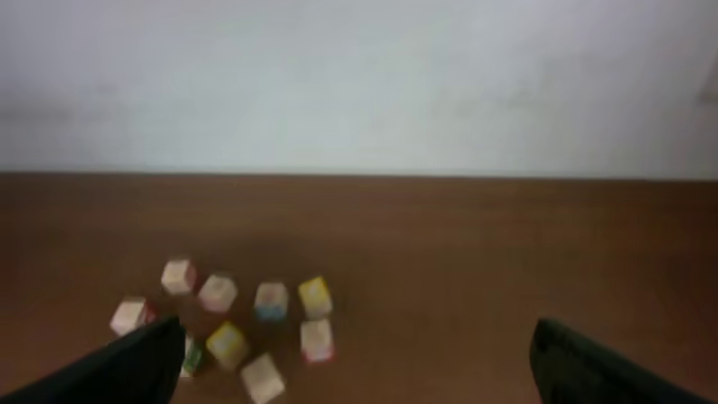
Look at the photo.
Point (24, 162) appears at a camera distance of 75.6 centimetres.
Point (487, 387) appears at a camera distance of 35.8 centimetres.
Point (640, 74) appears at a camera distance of 45.1 centimetres.
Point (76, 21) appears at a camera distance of 52.2 centimetres.
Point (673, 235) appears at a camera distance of 47.1 centimetres.
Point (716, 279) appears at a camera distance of 41.9 centimetres.
